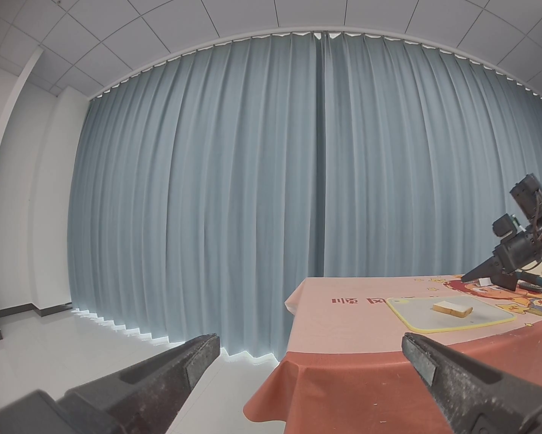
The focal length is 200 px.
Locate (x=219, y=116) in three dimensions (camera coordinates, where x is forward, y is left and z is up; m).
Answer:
(1.544, 0.439, 0.824)

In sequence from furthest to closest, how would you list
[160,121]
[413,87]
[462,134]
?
[160,121] > [413,87] > [462,134]

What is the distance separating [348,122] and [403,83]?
70.1cm

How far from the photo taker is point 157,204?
157.6 centimetres

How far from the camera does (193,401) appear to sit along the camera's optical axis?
0.801 metres

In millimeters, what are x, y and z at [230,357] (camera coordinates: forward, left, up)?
(1285, 347, -1066)

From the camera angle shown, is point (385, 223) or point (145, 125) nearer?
point (385, 223)

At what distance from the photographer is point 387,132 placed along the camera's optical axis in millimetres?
1234

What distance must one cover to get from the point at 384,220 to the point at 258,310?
1.062 m

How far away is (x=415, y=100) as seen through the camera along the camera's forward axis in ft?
3.986

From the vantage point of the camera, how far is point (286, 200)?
131.6 centimetres

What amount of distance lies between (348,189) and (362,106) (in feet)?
2.311

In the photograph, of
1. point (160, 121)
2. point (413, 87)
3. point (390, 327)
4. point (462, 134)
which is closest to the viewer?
point (390, 327)

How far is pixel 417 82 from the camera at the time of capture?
1.210 m

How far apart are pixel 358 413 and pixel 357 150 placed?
55.01 inches

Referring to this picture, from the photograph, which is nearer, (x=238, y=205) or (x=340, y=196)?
(x=340, y=196)

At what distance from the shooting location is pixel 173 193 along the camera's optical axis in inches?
61.24

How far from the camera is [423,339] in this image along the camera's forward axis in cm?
6.4

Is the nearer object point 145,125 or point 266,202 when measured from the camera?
point 266,202

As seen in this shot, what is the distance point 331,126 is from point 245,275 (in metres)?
1.212

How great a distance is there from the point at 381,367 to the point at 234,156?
1471 mm

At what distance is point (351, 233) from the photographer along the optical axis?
47.48 inches

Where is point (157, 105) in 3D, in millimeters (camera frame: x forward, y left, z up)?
(1748, 1159, 1130)
